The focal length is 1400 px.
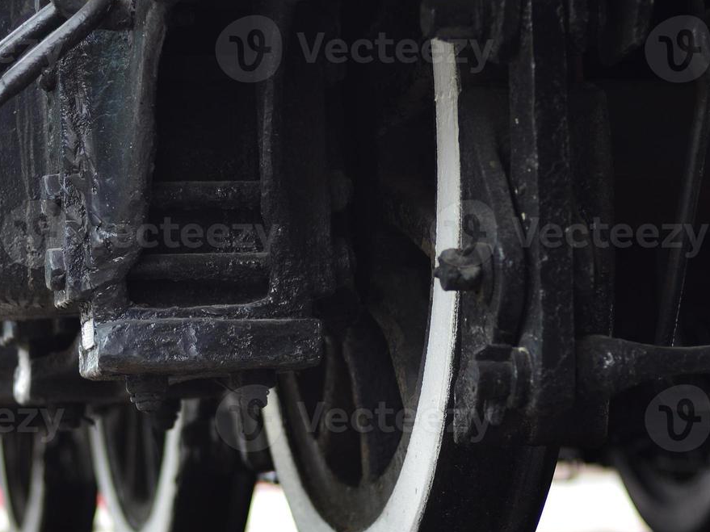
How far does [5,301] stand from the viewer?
254cm

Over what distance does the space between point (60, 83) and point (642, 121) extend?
3.87 ft

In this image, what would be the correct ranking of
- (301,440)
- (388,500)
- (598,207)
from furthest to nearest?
1. (301,440)
2. (388,500)
3. (598,207)

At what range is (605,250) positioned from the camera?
2.12 meters

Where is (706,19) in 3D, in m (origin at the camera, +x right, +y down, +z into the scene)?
(0.54, -0.38, 2.16)

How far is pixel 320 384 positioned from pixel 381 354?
10.4 inches

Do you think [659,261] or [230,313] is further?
[659,261]

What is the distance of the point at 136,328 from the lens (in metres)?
2.22

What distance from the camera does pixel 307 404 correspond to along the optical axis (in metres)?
3.15

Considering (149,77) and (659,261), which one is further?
(659,261)

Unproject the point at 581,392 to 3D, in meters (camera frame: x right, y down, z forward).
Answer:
(0.33, 0.18, 2.02)

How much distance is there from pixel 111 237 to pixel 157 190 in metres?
0.13

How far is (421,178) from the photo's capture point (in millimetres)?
2722

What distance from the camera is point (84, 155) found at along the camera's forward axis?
2281 millimetres

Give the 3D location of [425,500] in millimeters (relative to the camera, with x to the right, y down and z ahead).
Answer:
(121, 404, 2410)

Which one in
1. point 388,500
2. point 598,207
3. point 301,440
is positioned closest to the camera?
point 598,207

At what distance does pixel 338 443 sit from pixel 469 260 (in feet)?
3.43

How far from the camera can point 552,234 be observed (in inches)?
81.5

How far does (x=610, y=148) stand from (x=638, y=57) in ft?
2.29

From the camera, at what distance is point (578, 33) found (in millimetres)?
2089

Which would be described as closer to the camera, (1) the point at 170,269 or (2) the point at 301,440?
(1) the point at 170,269

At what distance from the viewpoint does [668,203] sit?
9.22 feet

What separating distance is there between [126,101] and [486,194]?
2.01 ft
